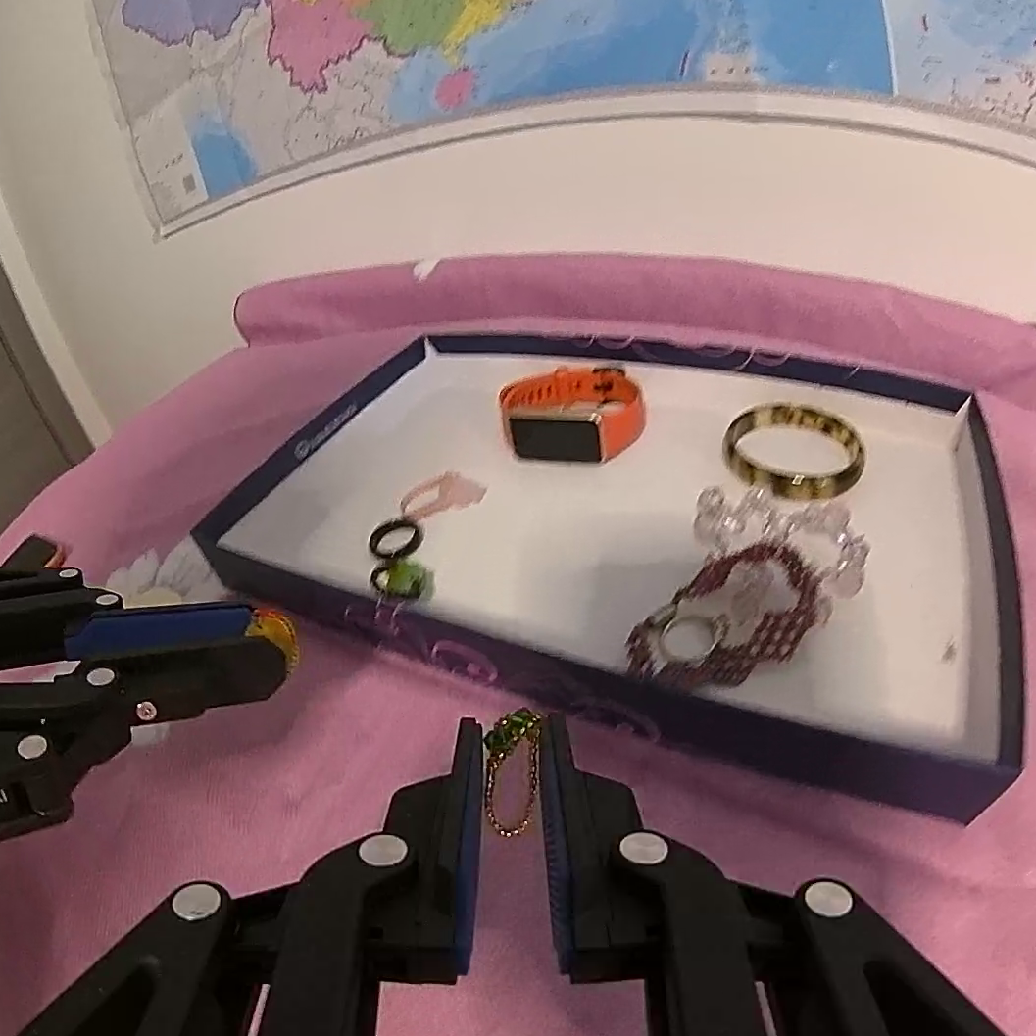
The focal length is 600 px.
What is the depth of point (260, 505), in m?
0.26
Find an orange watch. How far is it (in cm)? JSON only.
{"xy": [565, 416], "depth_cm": 24.1}
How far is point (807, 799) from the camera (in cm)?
13.6
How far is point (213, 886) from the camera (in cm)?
6.8
